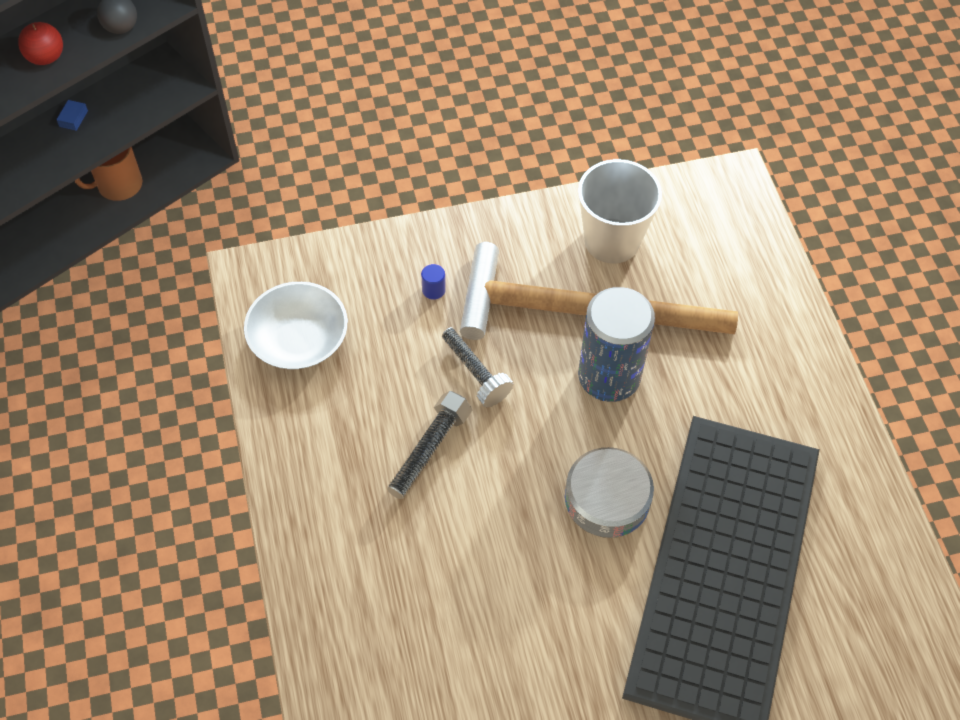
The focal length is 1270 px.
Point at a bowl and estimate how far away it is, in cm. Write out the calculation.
Position in the image: (295, 325)
Opposite edges: (244, 325), (346, 325)
Apparent span = 346 − 244 = 102 px
Real span ≈ 10.7 cm
Depth = focal length × real span ÷ apparent span = 1270 × 10.7 ÷ 102 = 133.2 cm
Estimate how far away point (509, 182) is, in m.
2.628
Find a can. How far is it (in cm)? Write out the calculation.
Position in the image: (608, 492)
Opposite edges: (598, 535), (619, 449)
Apparent span = √((619 − 598)² + (535 − 449)²) = 89 px
Real span ≈ 8.7 cm
Depth = focal length × real span ÷ apparent span = 1270 × 8.7 ÷ 89 = 124.1 cm
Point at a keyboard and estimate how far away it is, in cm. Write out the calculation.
Position in the image: (723, 576)
Opposite edges: (657, 558), (792, 592)
Apparent span = √((792 − 657)² + (592 − 558)²) = 139 px
Real span ≈ 12.9 cm
Depth = focal length × real span ÷ apparent span = 1270 × 12.9 ÷ 139 = 117.9 cm
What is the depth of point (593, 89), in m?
2.762
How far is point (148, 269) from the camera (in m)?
2.510
